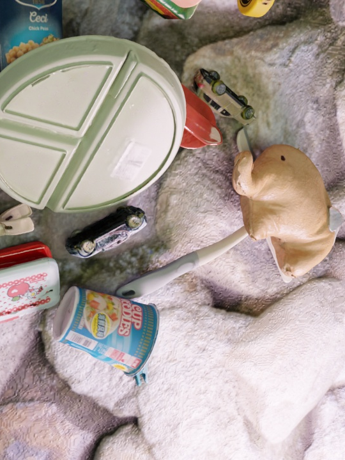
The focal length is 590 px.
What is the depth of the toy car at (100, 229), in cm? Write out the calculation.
Edge pixels: (69, 253), (144, 212)
Real size ≈ 10.4 cm
Size in the image = √((144 - 69)² + (253 - 212)²) = 85 px
Depth = focal length × real size / size in the image = 590 × 10.4 / 85 = 72.2 cm
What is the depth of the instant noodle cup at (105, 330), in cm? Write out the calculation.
Edge pixels: (53, 319), (154, 344)
Real size ≈ 13.0 cm
Size in the image = √((154 - 53)² + (344 - 319)²) = 104 px
Depth = focal length × real size / size in the image = 590 × 13.0 / 104 = 73.8 cm
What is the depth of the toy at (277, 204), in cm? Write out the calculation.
Edge pixels: (268, 146), (304, 274)
Real size ≈ 16.6 cm
Size in the image = √((304 - 268)² + (274 - 146)²) = 133 px
Depth = focal length × real size / size in the image = 590 × 16.6 / 133 = 73.6 cm
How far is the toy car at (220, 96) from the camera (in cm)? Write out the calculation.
Edge pixels: (196, 72), (250, 122)
Real size ≈ 9.0 cm
Size in the image = √((250 - 196)² + (122 - 72)²) = 74 px
Depth = focal length × real size / size in the image = 590 × 9.0 / 74 = 71.8 cm
